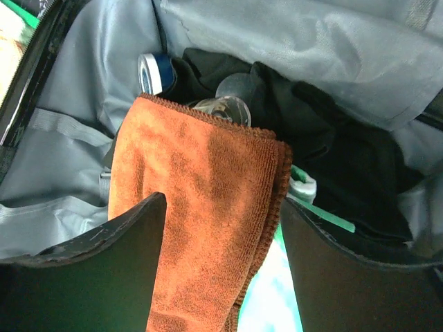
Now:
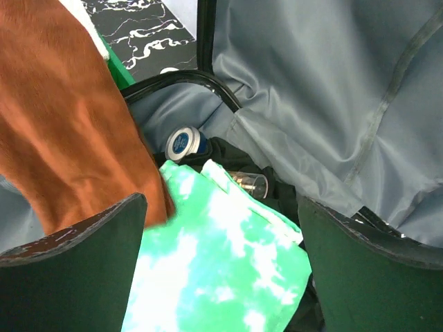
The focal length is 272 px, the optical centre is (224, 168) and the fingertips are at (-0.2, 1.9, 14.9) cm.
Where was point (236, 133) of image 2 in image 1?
[193, 31]
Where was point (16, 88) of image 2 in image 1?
out of view
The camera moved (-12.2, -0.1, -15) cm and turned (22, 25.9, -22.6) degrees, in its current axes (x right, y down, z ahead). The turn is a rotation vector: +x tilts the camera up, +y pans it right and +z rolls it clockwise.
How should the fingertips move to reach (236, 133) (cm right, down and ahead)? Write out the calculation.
In image 1: (193, 31)
Lens distortion: small
Without the rotation = (193, 31) rotated by (-22, -25.9, 22.6) degrees = (106, 110)
Disparity in x = 106 - 236 = -130 px
Pixels from centre = 106 - 224 = -118 px
Depth = (focal length * move right - pixels from centre * move ahead) / disparity = (272 * (-12.2) - (-118) * (-15)) / (-130) = (-3318.4 - 1770) / (-130) = -5088.4 / (-130) = 39.1 cm
Right of the camera ≈ 1.7 cm
Down from the camera ≈ -5.2 cm
Offset = (right, down, depth) - fingertips = (1.7, -5.2, 39.1) - (-0.2, 1.9, 14.9) = (1.9, -7.1, 24.2) cm
Would the fingertips close on that exact spot? no
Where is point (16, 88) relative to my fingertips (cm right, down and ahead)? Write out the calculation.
In image 1: out of view, so can't triangulate
Depth by eye ≈ 23.1 cm
Right of the camera ≈ -17.9 cm
Down from the camera ≈ -7.0 cm
Offset = (right, down, depth) - fingertips = (-17.9, -7.0, 23.1) - (-0.2, 1.9, 14.9) = (-17.7, -8.9, 8.2) cm
Would the fingertips close on that exact spot? no
